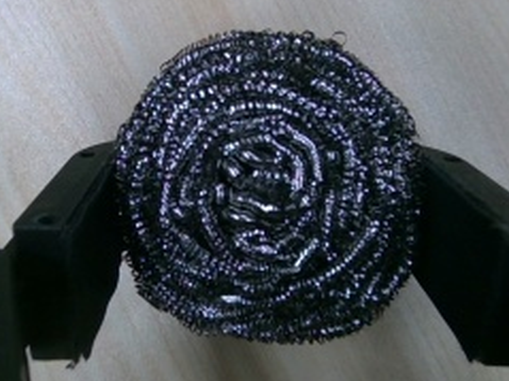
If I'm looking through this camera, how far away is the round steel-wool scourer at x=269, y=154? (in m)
It's about 0.069 m away.
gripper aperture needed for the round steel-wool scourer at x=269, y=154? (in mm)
48 mm
